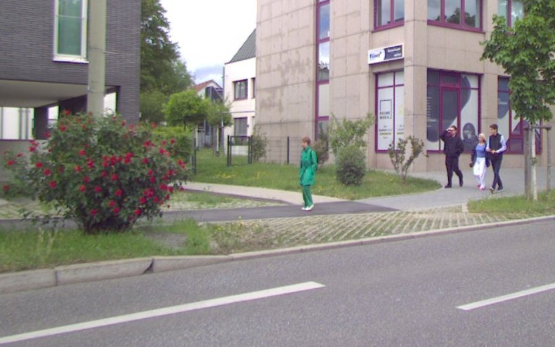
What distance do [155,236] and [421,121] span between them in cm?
1601

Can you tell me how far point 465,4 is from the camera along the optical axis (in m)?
24.3

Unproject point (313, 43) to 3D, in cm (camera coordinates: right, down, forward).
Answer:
(160, -549, 2867)

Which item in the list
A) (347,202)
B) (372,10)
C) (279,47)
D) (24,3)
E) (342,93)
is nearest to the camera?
(347,202)

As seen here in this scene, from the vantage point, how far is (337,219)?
1205 centimetres

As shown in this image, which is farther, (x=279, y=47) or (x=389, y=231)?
(x=279, y=47)

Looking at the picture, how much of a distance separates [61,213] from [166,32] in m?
51.9

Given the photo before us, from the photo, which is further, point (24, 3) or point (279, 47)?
point (279, 47)

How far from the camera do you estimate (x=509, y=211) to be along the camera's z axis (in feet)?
40.9

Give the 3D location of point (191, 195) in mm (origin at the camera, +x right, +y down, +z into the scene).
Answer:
(-2261, 543, 18214)

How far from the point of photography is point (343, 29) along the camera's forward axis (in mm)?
26639

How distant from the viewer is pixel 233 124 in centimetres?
6156

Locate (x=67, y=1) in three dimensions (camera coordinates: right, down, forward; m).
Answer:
(-5.37, -4.31, 17.51)

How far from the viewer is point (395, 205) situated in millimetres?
14999

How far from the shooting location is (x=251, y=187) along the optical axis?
20.2 meters

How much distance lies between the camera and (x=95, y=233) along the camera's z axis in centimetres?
919

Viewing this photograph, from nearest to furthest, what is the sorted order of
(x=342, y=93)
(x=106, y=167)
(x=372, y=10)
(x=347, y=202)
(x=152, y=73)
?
(x=106, y=167), (x=347, y=202), (x=372, y=10), (x=342, y=93), (x=152, y=73)

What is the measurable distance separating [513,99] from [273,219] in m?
6.38

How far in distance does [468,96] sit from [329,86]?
5.84 m

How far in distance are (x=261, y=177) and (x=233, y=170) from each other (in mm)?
3454

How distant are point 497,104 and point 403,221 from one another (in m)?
15.6

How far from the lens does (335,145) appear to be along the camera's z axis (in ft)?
69.8
